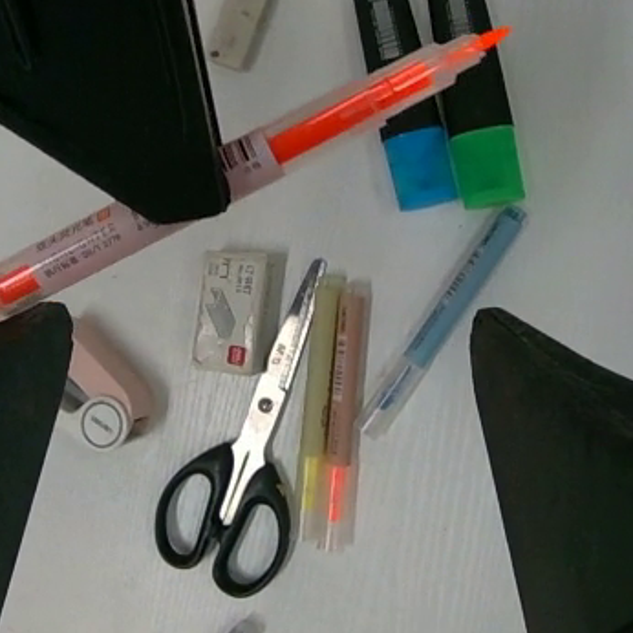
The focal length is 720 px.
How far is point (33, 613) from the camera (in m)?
0.36
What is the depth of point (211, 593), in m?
0.34
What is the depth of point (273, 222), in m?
0.34
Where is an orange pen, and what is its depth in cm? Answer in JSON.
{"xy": [110, 235], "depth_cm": 12.6}
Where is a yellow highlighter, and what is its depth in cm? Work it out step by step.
Pixel: (322, 337)
Edge pixels: (308, 540), (329, 275)
Size in pixels = sqrt((329 - 308)^2 + (540 - 275)^2) = 266 px
Real size ≈ 12.0 cm
Distance = focal length * real size / size in pixels = 720 * 12.0 / 266 = 32.5 cm
